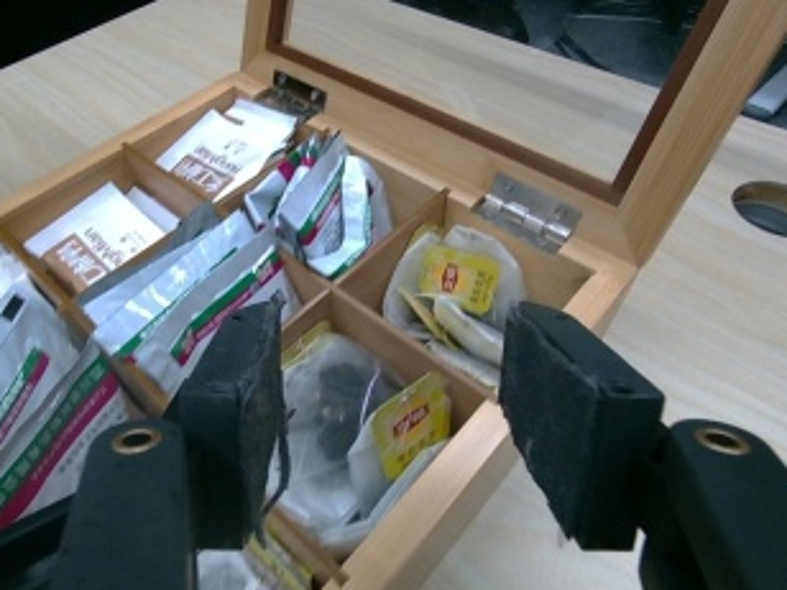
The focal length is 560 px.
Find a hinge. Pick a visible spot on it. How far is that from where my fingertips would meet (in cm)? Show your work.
Where the fingertips would meet: pixel (387, 338), depth ~ 11.2 cm
Hinge: pixel (522, 210), depth ~ 22.3 cm
Forward = object depth - fingertip depth = 22.3 - 11.2 = 11.1 cm
Right of the fingertips ~ 6.3 cm
Down from the fingertips ~ -4.5 cm
Straight-line distance = sqrt(forward**2 + right**2 + down**2) = sqrt(11.1**2 + 6.3**2 + (-4.5)**2) = 13.5 cm
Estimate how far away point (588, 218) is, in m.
0.210
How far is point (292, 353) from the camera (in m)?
0.200
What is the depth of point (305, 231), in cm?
21.0
